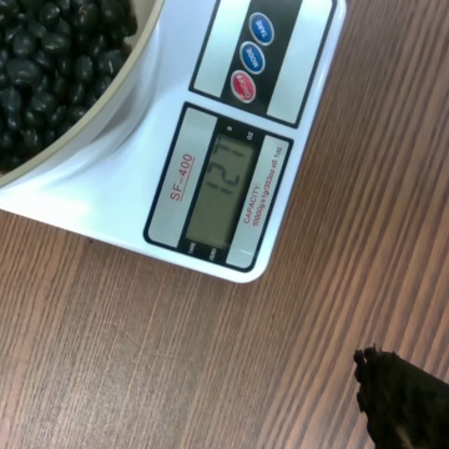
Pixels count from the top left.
What distance is the scale at (172,191) from the camera at?

7.4 inches from the camera.

How broad is the display at (220,201)?

It's about 0.8 inches across.

Before I go further, how long is the display at (220,201)?

It measures roughly 2.0 inches.

